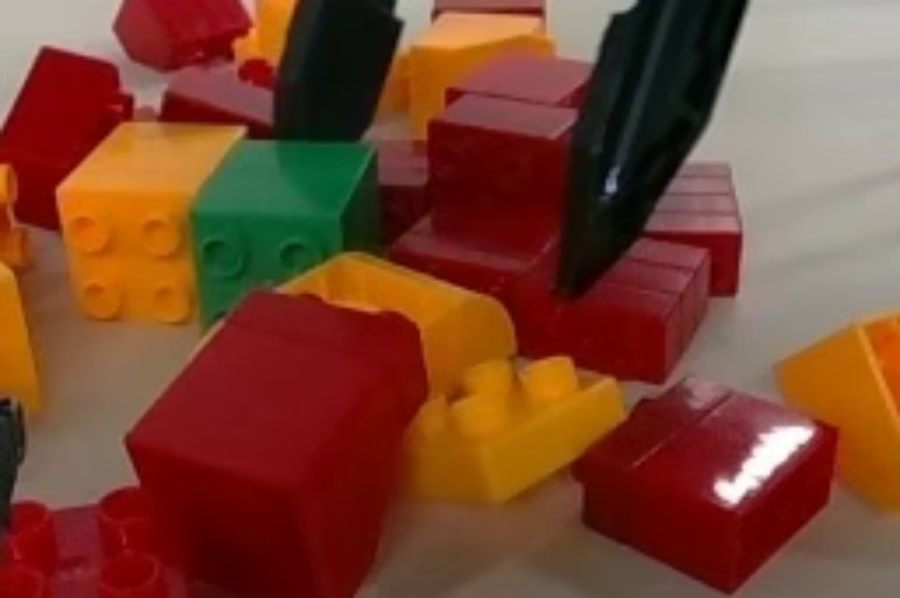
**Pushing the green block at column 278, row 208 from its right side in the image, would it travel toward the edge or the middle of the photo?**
the edge

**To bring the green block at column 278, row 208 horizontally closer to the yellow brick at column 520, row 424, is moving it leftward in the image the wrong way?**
yes

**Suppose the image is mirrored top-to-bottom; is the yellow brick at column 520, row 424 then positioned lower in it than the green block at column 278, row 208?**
no

